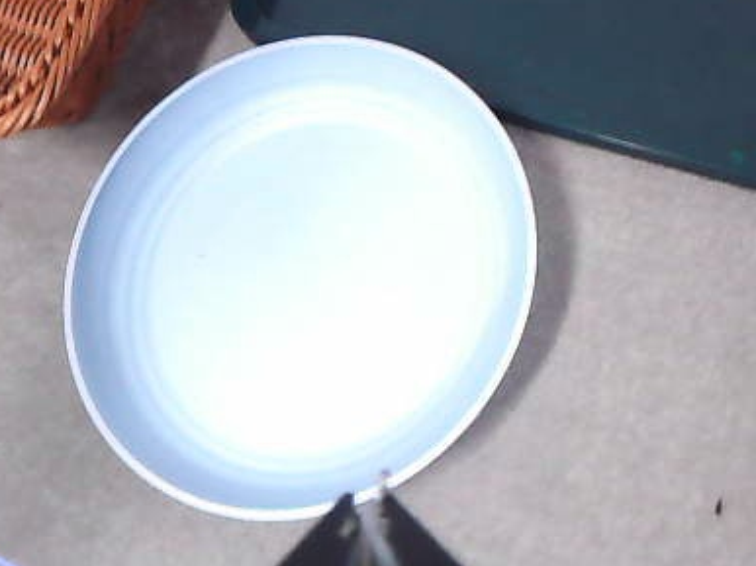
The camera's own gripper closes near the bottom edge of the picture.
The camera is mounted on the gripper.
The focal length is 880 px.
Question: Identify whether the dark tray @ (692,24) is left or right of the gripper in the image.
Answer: For the dark tray @ (692,24), it's right.

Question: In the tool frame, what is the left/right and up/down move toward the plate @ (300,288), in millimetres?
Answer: The alignment correction needed for the plate @ (300,288) in the tool frame is 28 mm to the left and 40 mm down.

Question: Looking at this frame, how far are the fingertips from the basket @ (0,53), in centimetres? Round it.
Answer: 41 cm away.

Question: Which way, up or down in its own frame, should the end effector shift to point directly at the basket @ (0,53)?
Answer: For pointing at the basket @ (0,53), the required vertical shift in the gripper's own frame is up.

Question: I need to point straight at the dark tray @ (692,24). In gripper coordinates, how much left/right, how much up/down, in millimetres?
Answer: It's 127 mm to the right and 64 mm up.

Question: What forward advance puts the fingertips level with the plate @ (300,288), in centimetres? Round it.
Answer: The plate @ (300,288): 25 cm.

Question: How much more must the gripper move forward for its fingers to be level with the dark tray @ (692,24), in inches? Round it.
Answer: Roughly 10 in ahead of the tips.

